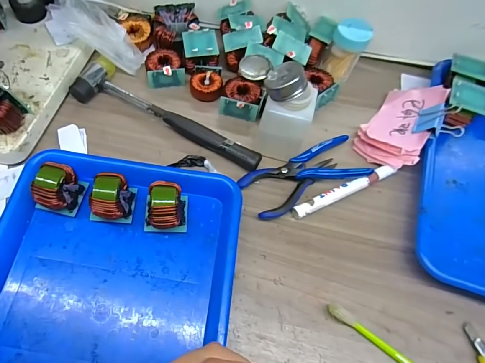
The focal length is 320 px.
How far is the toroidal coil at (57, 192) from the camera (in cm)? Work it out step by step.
Edges: (31, 182), (83, 195)
Actual size parallel to the image plane ≈ 5.9 cm
Size in pixels = √((83 - 31)² + (195 - 182)²) = 54 px
Distance from the camera = focal length × actual size / size in pixels = 320 × 5.9 / 54 = 35.0 cm
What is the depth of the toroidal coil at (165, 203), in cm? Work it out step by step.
Edges: (165, 182), (165, 231)
Actual size parallel to the image plane ≈ 5.3 cm
Size in pixels = 231 - 182 = 49 px
Distance from the camera = focal length × actual size / size in pixels = 320 × 5.3 / 49 = 34.6 cm
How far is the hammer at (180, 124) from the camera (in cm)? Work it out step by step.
Edges: (78, 76), (248, 171)
Actual size parallel to the image plane ≈ 25.3 cm
Size in pixels = √((248 - 78)² + (171 - 76)²) = 195 px
Distance from the camera = focal length × actual size / size in pixels = 320 × 25.3 / 195 = 41.5 cm
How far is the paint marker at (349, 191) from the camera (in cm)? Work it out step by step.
Edges: (293, 214), (395, 168)
Actual size parallel to the image plane ≈ 13.2 cm
Size in pixels = √((395 - 293)² + (214 - 168)²) = 112 px
Distance from the camera = focal length × actual size / size in pixels = 320 × 13.2 / 112 = 37.7 cm
